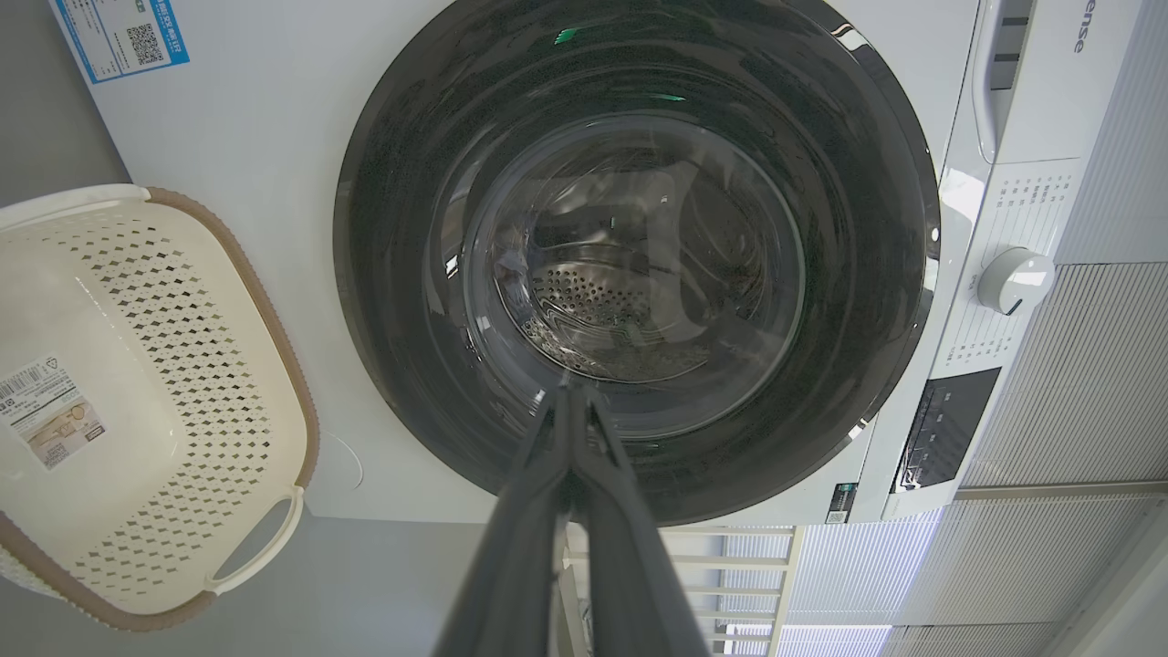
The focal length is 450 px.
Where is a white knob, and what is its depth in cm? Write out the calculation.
Location: (1015, 281)
Endpoints: (1000, 312), (1028, 251)
Span in the image = √((1028 − 1000)² + (312 − 251)²) = 67 px
Real span ≈ 4.8 cm
Distance from the camera = focal length × real span ÷ span in the image = 450 × 4.8 ÷ 67 = 32.2 cm
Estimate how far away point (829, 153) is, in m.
0.29
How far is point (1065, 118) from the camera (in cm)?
28.1
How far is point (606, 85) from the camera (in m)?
0.29
